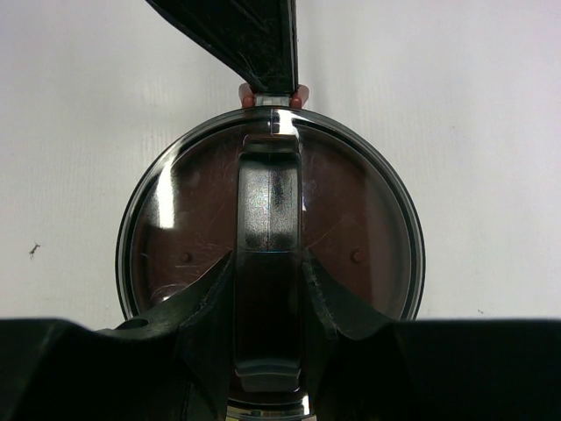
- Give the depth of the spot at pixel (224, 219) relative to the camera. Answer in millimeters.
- Depth: 163 mm.
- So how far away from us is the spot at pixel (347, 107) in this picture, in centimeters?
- Its depth is about 34 cm.
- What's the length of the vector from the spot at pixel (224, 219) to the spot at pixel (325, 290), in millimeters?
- Best guess: 79 mm.
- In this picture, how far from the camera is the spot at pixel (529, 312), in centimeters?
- Roughly 33 cm.
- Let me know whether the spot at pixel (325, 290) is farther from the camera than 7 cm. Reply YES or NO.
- YES
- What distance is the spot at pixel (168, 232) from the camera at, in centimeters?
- 16 cm.
